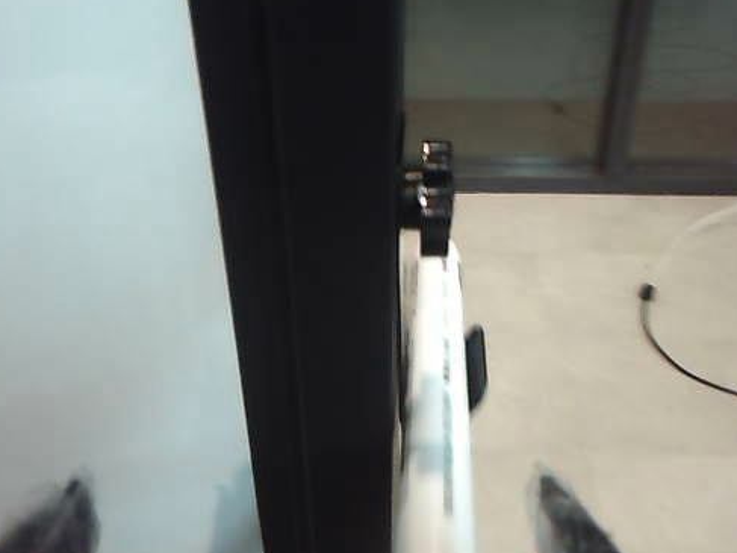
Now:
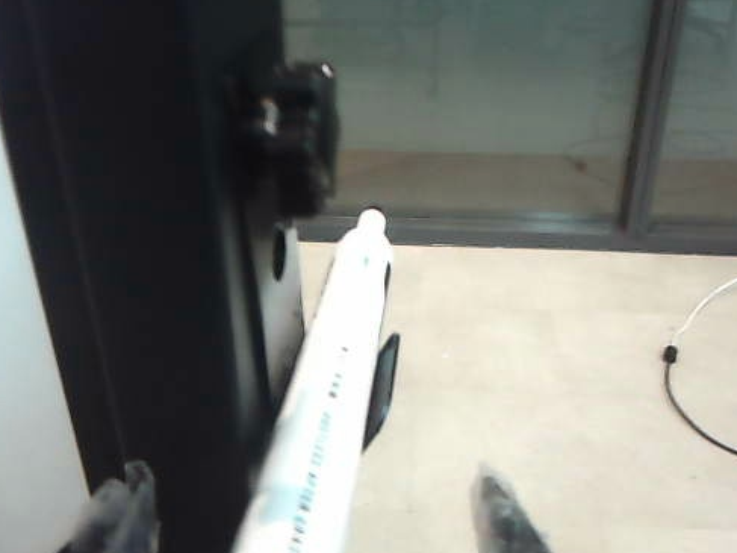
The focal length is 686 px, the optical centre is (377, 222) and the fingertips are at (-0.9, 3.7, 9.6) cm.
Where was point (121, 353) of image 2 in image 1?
[312, 361]
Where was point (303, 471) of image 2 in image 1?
[441, 436]
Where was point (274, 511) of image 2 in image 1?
[429, 465]
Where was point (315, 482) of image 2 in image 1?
[448, 443]
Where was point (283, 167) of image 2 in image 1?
[428, 225]
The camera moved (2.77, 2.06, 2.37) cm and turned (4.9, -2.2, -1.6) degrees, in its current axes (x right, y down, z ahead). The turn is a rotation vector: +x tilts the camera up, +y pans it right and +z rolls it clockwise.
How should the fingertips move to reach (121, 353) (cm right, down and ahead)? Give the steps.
Match in image 1: (312, 361)
Lens distortion: small
Corrected for the turn = (312, 361) rotated by (-4.9, 2.2, 1.6) degrees = (333, 421)
Shift in x = 333 - 121 = 212 px
Pixels from centre = 333 - 377 = -44 px
Depth = (focal length × move right - pixels from centre × move ahead) / shift = (686 × 2.77 - (-44) × 2.37) / 212 = (1900.22 - (-104.28)) / 212 = 2004.5 / 212 = 9.5 cm
Right of the camera = (x - centre x) × depth / focal length = (121 - 377) × 9.5 / 686 = -3.5 cm
Down from the camera = (y - centre y) × depth / focal length = (353 - 222) × 9.5 / 686 = 1.8 cm
From the fingertips = (right, down, depth) - fingertips = (-3.5, 1.8, 9.5) - (-0.9, 3.7, 9.6) = (-2.6, -1.9, -0.1) cm
Would closing now pinch that exact spot? maybe
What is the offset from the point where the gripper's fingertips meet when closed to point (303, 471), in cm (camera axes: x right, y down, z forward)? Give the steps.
Match in image 1: (441, 436)
Lens distortion: small
Corrected for the turn = (441, 436) rotated by (-4.9, 2.2, 1.6) degrees = (463, 506)
Shift in x = 463 - 303 = 160 px
Pixels from centre = 463 - 377 = 86 px
Depth = (focal length × move right - pixels from centre × move ahead) / shift = (686 × 2.77 - 86 × 2.37) / 160 = (1900.22 - 203.82) / 160 = 1696.4 / 160 = 10.6 cm
Right of the camera = (x - centre x) × depth / focal length = (303 - 377) × 10.6 / 686 = -1.1 cm
Down from the camera = (y - centre y) × depth / focal length = (471 - 222) × 10.6 / 686 = 3.8 cm
From the fingertips = (right, down, depth) - fingertips = (-1.1, 3.8, 10.6) - (-0.9, 3.7, 9.6) = (-0.2, 0.1, 1.0) cm
Would closing now pinch that exact spot? maybe
